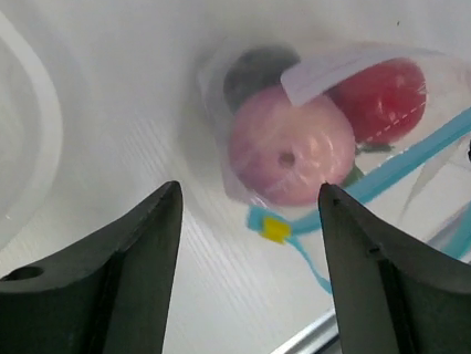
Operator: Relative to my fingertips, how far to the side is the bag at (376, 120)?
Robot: Right 3.2 inches
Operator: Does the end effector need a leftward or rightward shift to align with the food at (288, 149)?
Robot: Right
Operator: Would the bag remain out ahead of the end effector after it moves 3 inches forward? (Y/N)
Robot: Y
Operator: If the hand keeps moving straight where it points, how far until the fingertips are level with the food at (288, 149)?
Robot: Roughly 3.4 inches
